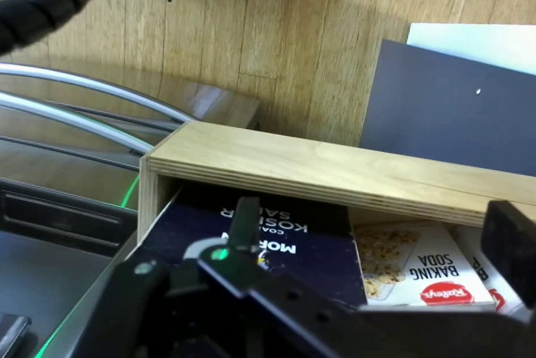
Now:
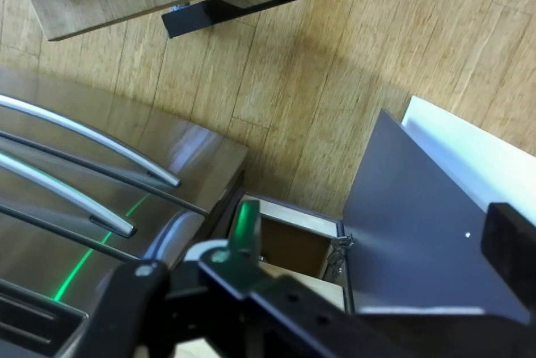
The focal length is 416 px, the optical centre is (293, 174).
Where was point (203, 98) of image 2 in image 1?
[209, 58]
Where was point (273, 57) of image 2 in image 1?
[270, 7]
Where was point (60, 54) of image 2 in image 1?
[67, 37]
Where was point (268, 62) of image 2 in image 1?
[266, 12]
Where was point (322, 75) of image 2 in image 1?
[320, 17]
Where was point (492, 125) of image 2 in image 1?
hidden
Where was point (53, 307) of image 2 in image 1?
[118, 212]
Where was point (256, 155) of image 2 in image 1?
[268, 107]
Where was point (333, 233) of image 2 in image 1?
hidden
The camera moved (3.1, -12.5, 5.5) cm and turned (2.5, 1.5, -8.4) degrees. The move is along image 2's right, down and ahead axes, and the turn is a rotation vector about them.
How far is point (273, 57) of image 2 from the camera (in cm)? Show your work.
In image 1: (270, 7)
Lens distortion: small
Corrected for the turn = (270, 7) rotated by (-2.5, -1.5, 8.4) degrees = (283, 25)
Parallax in y = 25 - 57 = -32 px
Pixels from centre = 25 - 174 = -149 px
Depth = (focal length * move down - pixels from centre * move ahead) / parallax = (416 * (-12.5) - (-149) * 5.5) / (-32) = (-5200 - (-819.5)) / (-32) = -4380.5 / (-32) = 136.9 cm
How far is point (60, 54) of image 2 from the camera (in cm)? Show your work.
In image 1: (67, 37)
Lens distortion: small
Corrected for the turn = (67, 37) rotated by (-2.5, -1.5, 8.4) degrees = (78, 23)
Parallax in y = 23 - 54 = -31 px
Pixels from centre = 23 - 174 = -151 px
Depth = (focal length * move down - pixels from centre * move ahead) / parallax = (416 * (-12.5) - (-151) * 5.5) / (-31) = (-5200 - (-830.5)) / (-31) = -4369.5 / (-31) = 141.0 cm
